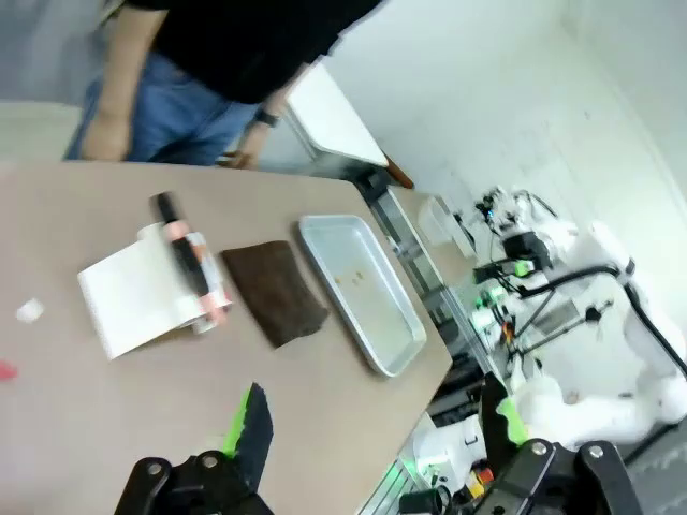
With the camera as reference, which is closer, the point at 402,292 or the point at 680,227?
the point at 402,292

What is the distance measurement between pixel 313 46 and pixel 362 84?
2529mm

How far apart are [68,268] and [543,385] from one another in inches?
38.51

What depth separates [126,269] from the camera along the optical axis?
36.3 centimetres

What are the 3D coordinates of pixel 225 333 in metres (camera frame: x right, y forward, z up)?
(-0.154, 0.488, -0.091)

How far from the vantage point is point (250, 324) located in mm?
531

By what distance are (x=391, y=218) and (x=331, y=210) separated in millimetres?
1238

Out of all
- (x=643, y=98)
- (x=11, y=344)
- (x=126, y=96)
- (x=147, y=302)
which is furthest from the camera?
(x=643, y=98)

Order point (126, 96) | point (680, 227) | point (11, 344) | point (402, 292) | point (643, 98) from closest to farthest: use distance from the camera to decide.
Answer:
1. point (11, 344)
2. point (126, 96)
3. point (402, 292)
4. point (643, 98)
5. point (680, 227)

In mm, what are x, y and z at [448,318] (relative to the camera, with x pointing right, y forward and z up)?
(550, 1990, -289)

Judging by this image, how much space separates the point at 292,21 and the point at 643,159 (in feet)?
11.746

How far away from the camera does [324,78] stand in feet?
5.174

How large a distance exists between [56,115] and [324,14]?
1455mm

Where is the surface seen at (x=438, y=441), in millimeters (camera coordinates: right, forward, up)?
(238, 893, -449)

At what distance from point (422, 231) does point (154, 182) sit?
1783 millimetres

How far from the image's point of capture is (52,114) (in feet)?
4.170

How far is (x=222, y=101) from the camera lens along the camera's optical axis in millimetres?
653

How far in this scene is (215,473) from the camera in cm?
8.3

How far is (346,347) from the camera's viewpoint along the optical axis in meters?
0.685

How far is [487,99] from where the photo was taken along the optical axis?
3.354 metres

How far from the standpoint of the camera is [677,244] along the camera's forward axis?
8.587 ft

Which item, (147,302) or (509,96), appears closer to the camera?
(147,302)
